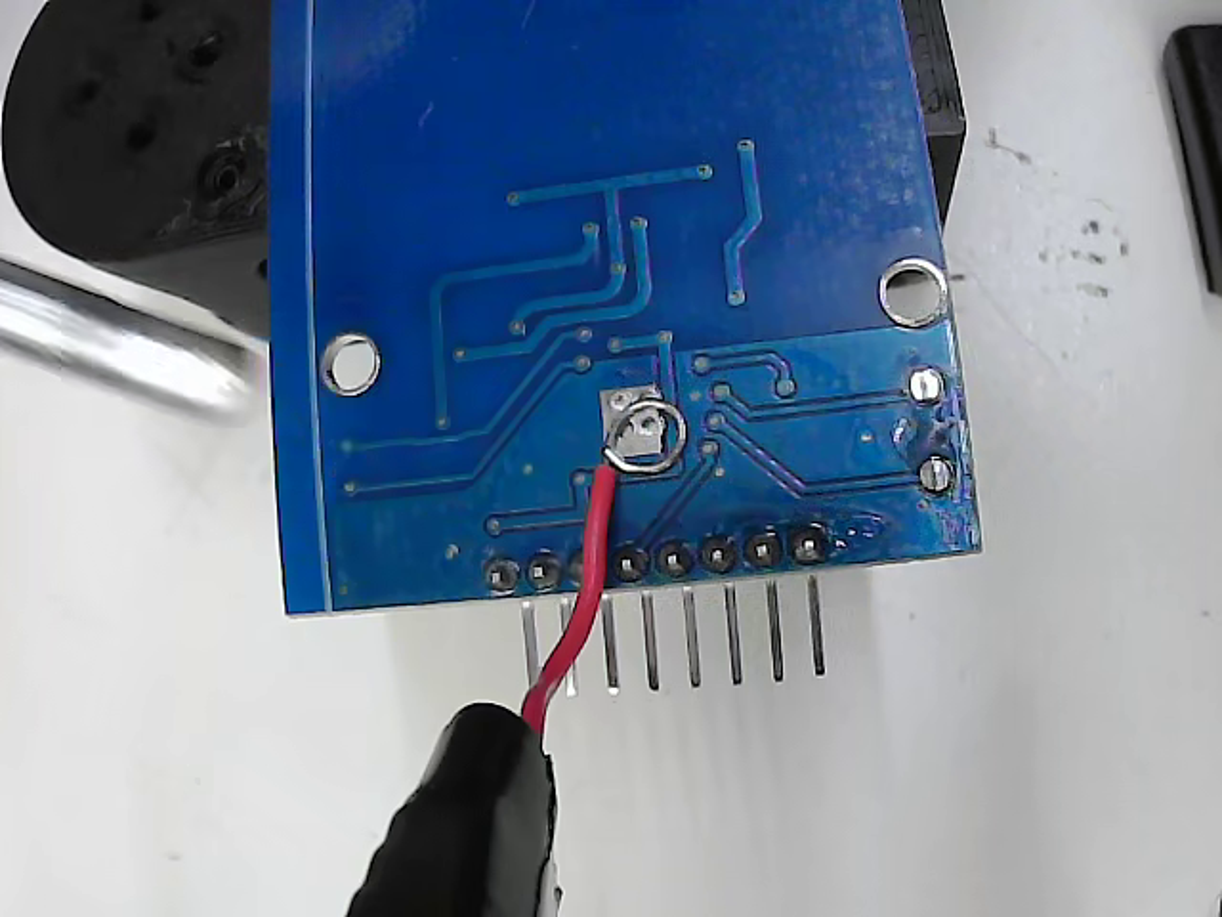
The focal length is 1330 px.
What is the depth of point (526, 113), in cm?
16.3
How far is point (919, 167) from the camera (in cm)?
15.5
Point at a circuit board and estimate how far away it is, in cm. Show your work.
Position in the image: (583, 230)
Edge pixels: (274, 308), (942, 255)
Apparent size = sqrt((942 - 274)^2 + (308 - 255)^2) = 670 px
Real size ≈ 8.5 cm
Distance = focal length * real size / apparent size = 1330 * 8.5 / 670 = 16.9 cm
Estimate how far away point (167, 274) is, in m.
0.188
